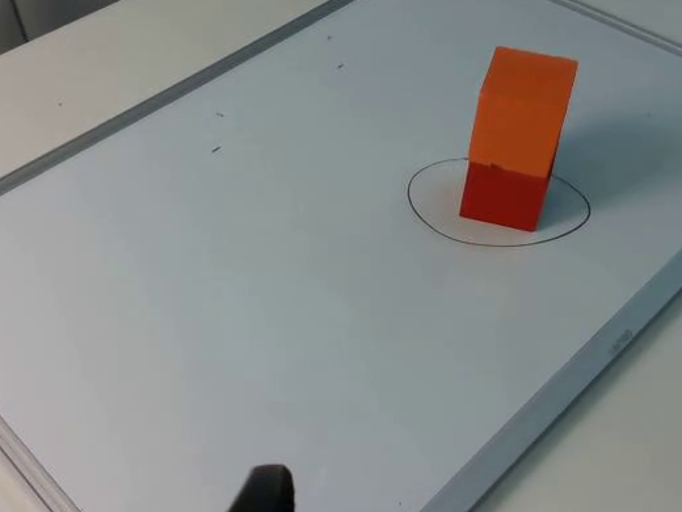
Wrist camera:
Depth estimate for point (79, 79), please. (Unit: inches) Approximately 26.7 in.
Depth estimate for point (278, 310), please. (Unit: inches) Approximately 19.4 in.
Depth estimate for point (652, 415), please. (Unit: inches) Approximately 17.4 in.
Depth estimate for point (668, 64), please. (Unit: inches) Approximately 26.0 in.
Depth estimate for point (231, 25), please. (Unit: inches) Approximately 28.6 in.
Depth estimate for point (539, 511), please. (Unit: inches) Approximately 15.9 in.
